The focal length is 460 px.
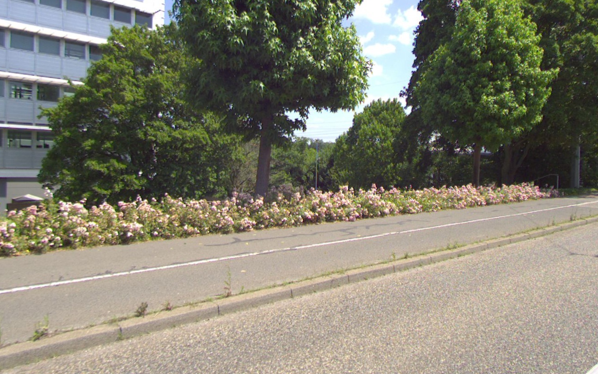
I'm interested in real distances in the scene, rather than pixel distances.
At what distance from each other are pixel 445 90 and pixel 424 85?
91 cm

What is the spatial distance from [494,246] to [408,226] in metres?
1.85

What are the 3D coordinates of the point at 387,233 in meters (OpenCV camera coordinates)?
(1.73, 0.87, 9.17)

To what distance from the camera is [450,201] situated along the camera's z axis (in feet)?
46.8

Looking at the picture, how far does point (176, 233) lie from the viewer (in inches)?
320

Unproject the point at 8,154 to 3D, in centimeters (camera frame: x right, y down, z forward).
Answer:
(-2060, -220, 3158)

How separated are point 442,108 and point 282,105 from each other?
9810 millimetres

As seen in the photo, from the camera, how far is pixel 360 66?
35.5 feet

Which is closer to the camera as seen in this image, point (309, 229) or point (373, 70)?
point (309, 229)

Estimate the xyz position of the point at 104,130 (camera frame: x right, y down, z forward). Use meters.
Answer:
(-8.63, -2.40, 19.84)

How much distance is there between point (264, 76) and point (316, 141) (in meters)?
53.3

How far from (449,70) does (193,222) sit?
13.4 metres

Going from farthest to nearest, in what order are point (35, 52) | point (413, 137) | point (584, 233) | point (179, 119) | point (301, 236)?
1. point (35, 52)
2. point (413, 137)
3. point (179, 119)
4. point (584, 233)
5. point (301, 236)

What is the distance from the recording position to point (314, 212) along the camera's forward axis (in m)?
10.2

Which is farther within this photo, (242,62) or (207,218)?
(242,62)

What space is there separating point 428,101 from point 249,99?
35.6ft

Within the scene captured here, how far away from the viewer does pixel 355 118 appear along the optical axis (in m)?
49.5

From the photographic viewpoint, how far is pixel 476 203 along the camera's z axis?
50.6ft

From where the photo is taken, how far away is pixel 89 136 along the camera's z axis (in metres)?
20.6

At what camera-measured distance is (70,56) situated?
111 feet

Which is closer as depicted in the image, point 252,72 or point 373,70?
point 252,72

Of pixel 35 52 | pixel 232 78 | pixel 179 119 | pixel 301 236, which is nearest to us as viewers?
pixel 301 236

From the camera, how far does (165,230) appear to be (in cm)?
798
